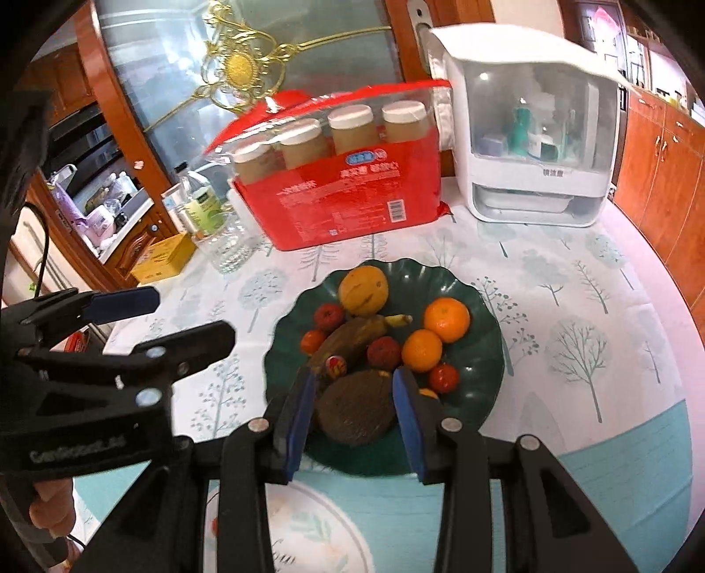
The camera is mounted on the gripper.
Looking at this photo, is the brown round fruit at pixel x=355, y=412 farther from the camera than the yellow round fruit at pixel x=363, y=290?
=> no
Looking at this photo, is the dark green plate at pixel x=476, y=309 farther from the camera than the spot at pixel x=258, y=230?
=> no
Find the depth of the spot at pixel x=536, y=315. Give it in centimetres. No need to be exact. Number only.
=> 26
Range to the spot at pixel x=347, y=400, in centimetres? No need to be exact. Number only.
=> 20
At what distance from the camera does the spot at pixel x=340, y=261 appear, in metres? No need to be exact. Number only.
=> 0.39
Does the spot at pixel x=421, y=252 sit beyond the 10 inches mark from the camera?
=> yes
